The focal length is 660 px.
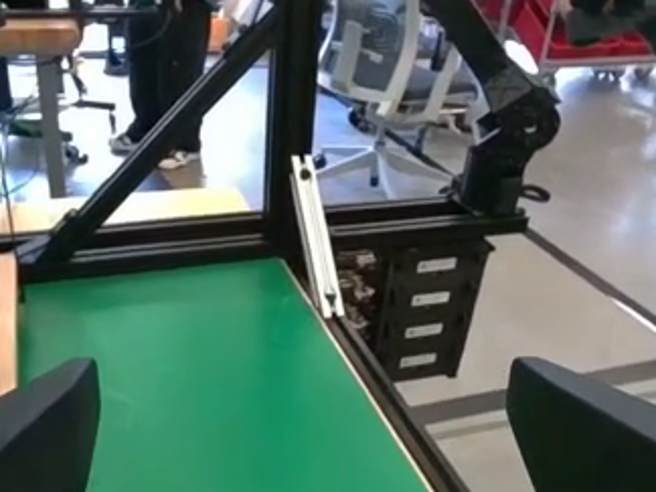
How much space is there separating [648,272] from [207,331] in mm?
2352

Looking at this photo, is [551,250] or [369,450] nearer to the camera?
[369,450]

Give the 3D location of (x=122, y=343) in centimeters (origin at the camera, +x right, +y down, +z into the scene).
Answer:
(-16.6, 7.8, 50.9)

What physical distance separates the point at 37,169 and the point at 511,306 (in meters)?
1.80

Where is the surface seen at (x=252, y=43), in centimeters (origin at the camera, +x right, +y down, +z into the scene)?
(-6.2, -16.1, 52.7)

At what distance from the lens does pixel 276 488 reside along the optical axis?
40.5cm

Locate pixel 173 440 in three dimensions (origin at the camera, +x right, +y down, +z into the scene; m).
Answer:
(-0.105, 0.131, 0.428)

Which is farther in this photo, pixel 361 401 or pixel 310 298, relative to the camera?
pixel 310 298

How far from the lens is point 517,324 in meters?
2.14

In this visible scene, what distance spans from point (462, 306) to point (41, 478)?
708 millimetres

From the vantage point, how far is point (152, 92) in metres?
2.30

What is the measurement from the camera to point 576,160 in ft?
11.86

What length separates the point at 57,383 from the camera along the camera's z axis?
8.9 cm

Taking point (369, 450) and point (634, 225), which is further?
point (634, 225)

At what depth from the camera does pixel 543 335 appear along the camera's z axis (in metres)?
2.10

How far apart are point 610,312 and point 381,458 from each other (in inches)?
80.21

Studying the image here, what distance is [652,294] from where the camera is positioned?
2390 mm

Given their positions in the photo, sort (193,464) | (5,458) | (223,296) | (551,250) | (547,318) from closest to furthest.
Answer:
(5,458) → (193,464) → (223,296) → (547,318) → (551,250)

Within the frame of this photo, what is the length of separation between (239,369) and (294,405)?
0.183ft

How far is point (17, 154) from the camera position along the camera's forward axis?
8.261ft

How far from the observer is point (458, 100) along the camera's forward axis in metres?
3.06

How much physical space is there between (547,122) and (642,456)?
627mm

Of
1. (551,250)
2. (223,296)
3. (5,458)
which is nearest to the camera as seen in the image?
(5,458)
